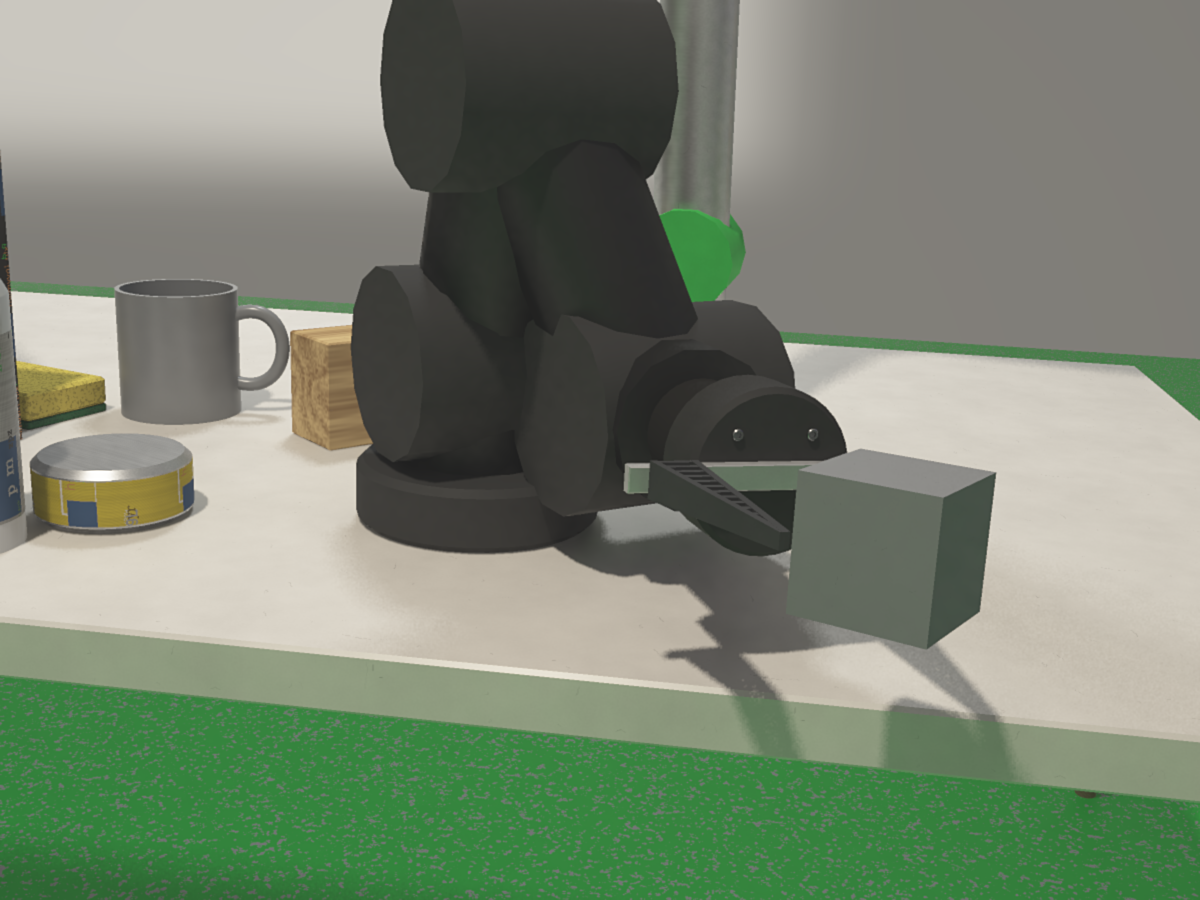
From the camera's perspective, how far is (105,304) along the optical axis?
1.381m

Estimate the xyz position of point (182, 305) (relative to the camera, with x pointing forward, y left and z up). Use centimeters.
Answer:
(91.7, 28.5, 9.9)

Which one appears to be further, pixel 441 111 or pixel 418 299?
pixel 418 299

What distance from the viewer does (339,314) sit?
4.529 ft

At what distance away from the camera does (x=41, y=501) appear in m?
0.718

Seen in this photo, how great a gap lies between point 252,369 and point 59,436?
0.238 m

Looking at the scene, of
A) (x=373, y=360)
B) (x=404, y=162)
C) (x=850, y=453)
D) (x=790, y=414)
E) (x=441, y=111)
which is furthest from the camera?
(x=373, y=360)

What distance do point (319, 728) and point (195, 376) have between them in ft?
3.635

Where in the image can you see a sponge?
(57,395)

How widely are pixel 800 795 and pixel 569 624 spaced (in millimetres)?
1278

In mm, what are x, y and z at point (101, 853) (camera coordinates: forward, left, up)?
(1611, 597, -484)

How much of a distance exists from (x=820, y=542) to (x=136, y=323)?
0.619 metres

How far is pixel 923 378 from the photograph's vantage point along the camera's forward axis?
1192mm

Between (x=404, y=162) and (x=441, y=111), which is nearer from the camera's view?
(x=441, y=111)

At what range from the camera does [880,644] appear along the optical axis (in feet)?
2.024

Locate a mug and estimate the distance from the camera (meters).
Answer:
(187, 350), 0.926 meters

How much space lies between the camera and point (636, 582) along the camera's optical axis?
26.78 inches

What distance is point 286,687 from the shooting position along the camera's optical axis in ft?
1.946

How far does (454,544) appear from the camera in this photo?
2.321ft
